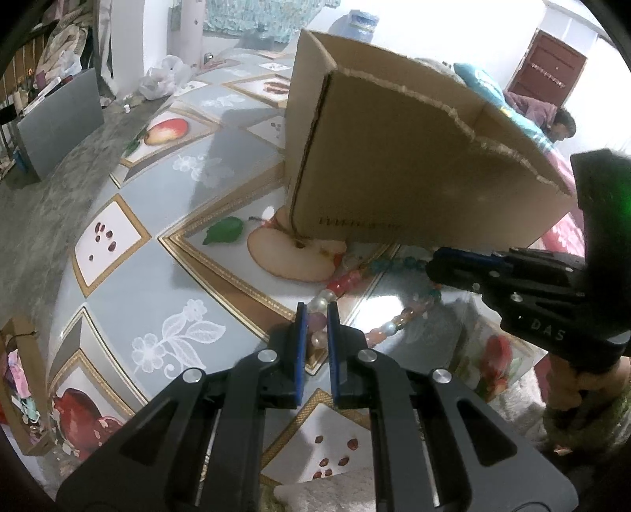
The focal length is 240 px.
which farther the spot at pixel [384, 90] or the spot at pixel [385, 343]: spot at pixel [385, 343]
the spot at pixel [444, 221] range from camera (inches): 6.5
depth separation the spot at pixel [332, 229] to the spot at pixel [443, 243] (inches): 1.2
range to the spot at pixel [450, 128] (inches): 3.7
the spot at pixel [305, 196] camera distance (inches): 5.3
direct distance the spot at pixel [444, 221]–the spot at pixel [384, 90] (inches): 4.6
